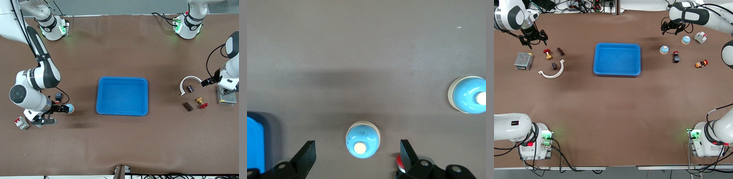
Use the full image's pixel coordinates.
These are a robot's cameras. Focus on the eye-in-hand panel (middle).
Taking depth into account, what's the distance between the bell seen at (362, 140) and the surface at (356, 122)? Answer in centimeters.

4.3

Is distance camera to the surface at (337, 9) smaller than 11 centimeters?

no

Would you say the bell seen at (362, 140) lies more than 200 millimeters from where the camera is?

yes

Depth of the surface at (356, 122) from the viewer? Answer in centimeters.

27.3

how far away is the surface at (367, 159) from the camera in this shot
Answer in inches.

11.1

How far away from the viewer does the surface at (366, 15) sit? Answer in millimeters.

248

